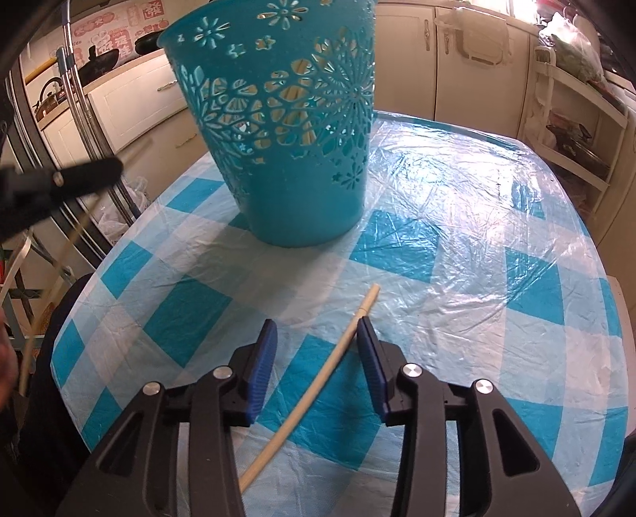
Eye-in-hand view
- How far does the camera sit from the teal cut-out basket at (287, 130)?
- 10.0cm
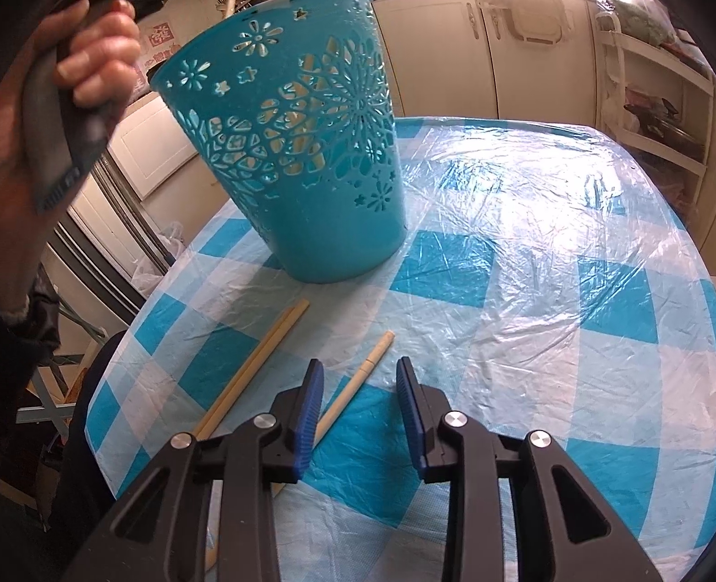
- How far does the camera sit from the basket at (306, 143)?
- 10.8cm
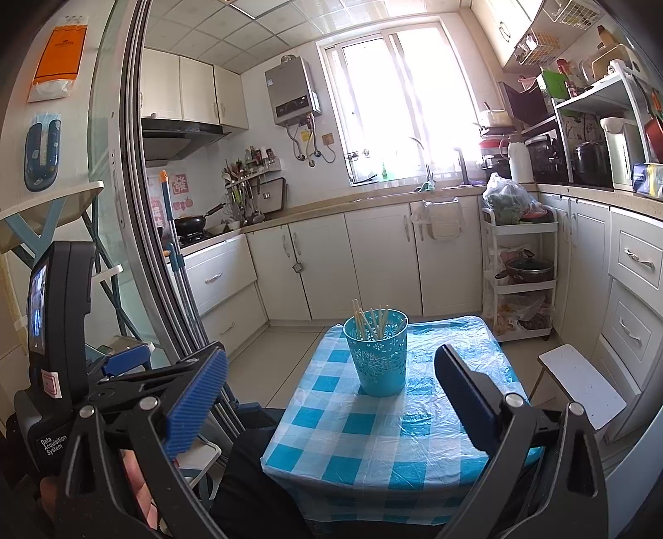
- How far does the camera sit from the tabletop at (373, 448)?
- 36.9cm
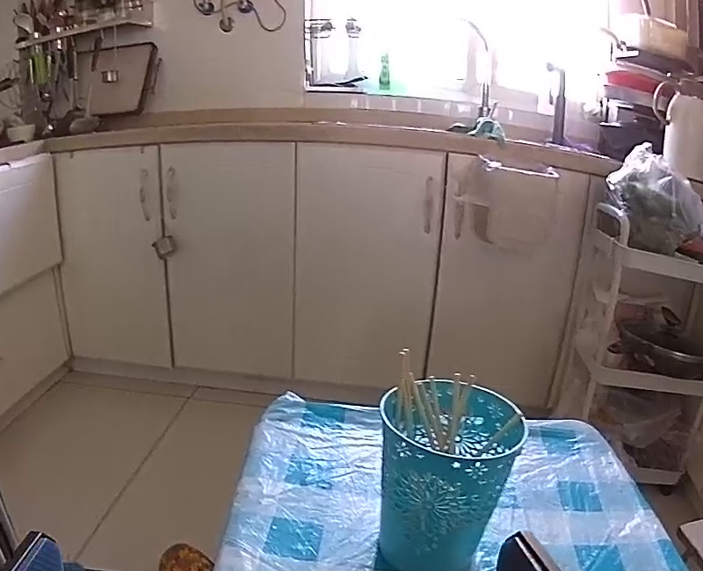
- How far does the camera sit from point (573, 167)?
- 125.2cm
